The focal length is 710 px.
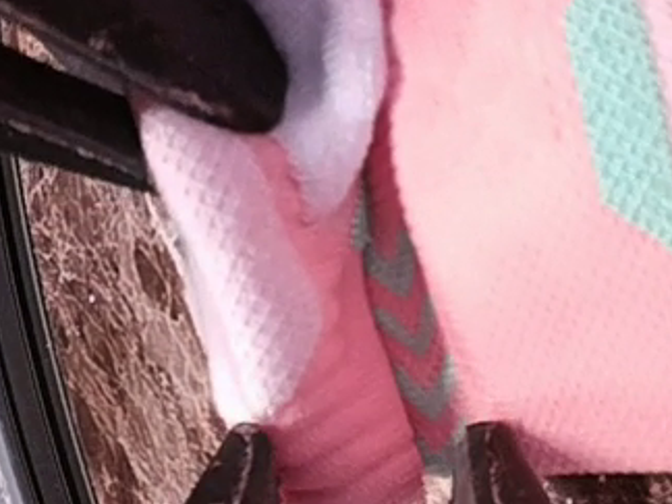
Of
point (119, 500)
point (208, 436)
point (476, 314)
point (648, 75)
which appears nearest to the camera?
point (648, 75)

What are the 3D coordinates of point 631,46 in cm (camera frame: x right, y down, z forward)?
(3.1, -2.1, 6.8)

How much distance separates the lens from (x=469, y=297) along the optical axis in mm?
87

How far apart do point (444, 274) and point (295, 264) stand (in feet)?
0.06

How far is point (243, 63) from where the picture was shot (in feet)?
0.27

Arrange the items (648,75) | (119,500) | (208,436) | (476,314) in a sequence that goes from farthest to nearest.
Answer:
(119,500) → (208,436) → (476,314) → (648,75)

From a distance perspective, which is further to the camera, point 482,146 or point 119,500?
point 119,500

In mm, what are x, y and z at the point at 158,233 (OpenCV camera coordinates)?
(-38, -4, 148)

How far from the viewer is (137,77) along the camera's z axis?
0.07m

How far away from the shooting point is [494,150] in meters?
0.08

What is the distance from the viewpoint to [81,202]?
0.17 metres

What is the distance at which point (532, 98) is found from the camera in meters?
0.07

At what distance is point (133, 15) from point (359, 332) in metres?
0.05

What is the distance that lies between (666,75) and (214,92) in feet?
0.16

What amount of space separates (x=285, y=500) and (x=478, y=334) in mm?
34

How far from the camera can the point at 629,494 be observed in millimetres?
90

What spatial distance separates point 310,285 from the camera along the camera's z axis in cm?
8.8

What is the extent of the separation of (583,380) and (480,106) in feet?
0.12

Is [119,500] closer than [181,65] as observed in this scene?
No

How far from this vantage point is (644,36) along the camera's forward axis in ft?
0.22

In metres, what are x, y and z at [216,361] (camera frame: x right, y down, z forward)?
(-0.016, 0.014, 0.092)

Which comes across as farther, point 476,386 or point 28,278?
point 28,278

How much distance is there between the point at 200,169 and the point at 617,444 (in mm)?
61
